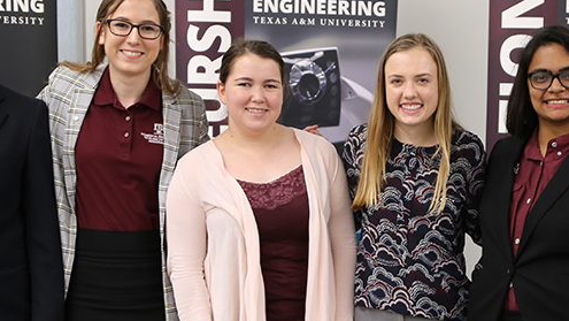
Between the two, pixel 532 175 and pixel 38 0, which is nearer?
pixel 532 175

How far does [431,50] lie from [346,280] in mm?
704

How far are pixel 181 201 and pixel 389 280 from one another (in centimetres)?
61

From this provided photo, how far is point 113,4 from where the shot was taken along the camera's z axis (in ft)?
6.99

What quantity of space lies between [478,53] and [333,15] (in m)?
0.99

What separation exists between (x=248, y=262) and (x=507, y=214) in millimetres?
702

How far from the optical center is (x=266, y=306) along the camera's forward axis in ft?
6.37

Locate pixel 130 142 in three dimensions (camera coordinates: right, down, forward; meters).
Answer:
(-0.44, -0.05, 2.14)

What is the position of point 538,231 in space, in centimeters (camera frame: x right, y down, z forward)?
(64, 18, 170)

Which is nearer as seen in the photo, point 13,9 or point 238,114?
point 238,114

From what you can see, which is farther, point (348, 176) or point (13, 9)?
point (13, 9)

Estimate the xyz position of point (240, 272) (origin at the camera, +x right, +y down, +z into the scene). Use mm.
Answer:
(-115, 300, 1905)

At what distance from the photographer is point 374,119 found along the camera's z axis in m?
2.03

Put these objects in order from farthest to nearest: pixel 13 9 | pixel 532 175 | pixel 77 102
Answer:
pixel 13 9 > pixel 77 102 > pixel 532 175

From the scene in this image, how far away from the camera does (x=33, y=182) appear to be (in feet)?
6.73

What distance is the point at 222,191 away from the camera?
6.32 feet

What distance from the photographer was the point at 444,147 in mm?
1961

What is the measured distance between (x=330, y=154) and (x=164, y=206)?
1.64 feet

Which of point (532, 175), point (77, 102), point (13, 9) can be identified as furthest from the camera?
point (13, 9)

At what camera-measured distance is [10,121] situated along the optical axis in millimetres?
2046

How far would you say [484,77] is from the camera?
149 inches

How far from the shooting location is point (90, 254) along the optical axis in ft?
6.94

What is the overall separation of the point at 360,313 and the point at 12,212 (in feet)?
3.26
